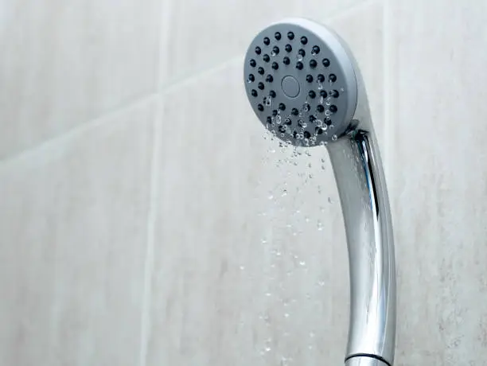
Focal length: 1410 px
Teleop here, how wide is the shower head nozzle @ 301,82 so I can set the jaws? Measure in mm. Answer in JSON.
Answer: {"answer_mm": 73}
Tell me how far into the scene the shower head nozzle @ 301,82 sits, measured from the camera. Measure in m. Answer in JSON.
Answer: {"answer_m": 0.793}
